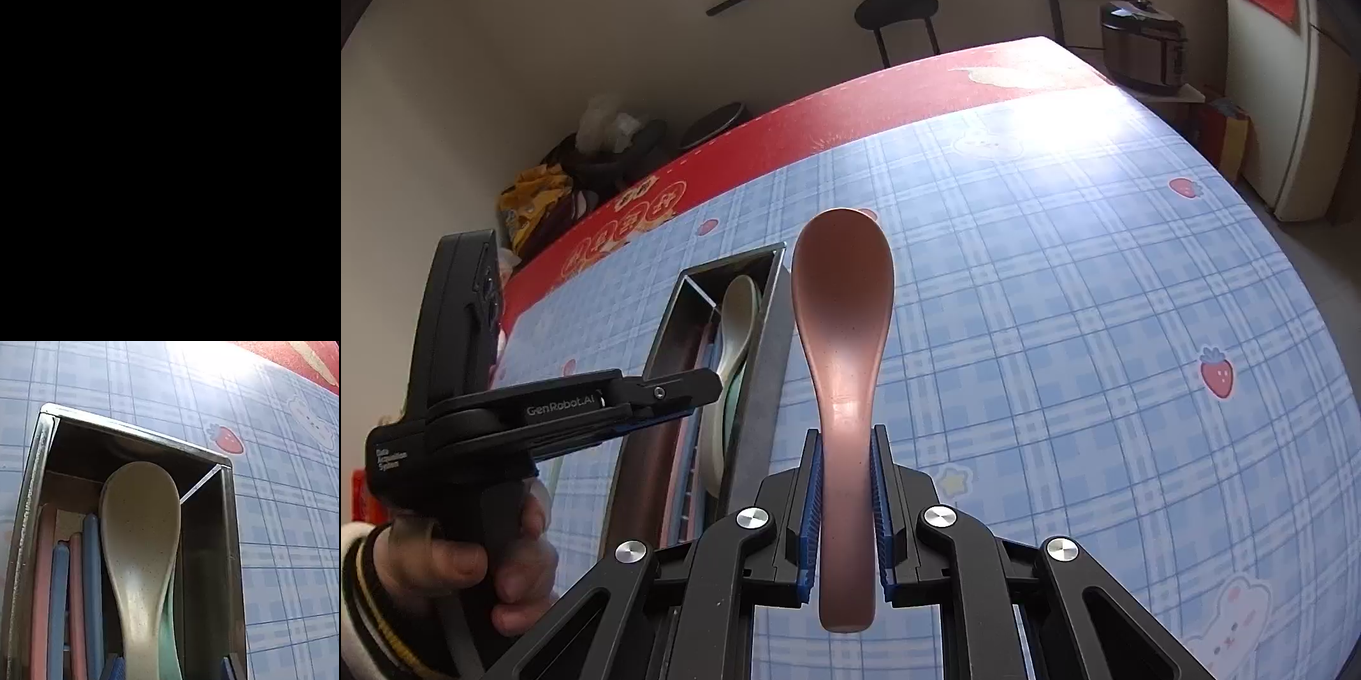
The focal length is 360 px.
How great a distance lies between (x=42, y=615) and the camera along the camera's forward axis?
140 mm

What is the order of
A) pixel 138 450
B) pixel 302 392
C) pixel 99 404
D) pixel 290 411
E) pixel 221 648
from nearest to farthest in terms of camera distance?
pixel 221 648 → pixel 138 450 → pixel 99 404 → pixel 290 411 → pixel 302 392

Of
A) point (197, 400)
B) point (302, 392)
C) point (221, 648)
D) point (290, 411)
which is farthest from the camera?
point (302, 392)

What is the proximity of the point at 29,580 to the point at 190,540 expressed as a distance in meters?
0.092

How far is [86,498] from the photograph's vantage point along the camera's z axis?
17.7 cm

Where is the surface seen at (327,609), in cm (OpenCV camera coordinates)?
(11.3, 6.7, 23.2)

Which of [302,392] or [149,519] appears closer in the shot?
[149,519]

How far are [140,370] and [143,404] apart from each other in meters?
0.035

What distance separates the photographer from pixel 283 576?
0.734ft

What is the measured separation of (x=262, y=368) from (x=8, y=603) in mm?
328

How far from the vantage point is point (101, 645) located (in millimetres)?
140

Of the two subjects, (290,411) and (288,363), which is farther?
(288,363)

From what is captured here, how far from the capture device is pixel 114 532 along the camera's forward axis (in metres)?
0.152

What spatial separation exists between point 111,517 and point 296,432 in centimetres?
22.5

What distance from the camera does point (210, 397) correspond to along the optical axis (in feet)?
0.891

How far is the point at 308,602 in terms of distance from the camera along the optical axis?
0.738ft

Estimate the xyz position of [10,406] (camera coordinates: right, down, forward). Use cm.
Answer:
(-8.8, -6.2, 18.5)

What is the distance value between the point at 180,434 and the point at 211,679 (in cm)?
15.4

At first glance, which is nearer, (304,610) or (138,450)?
(138,450)

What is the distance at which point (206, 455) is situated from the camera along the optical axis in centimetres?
17.7

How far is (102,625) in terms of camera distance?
0.480 feet

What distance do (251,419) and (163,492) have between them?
0.156 m

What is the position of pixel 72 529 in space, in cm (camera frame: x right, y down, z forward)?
(-4.6, 0.8, 16.7)
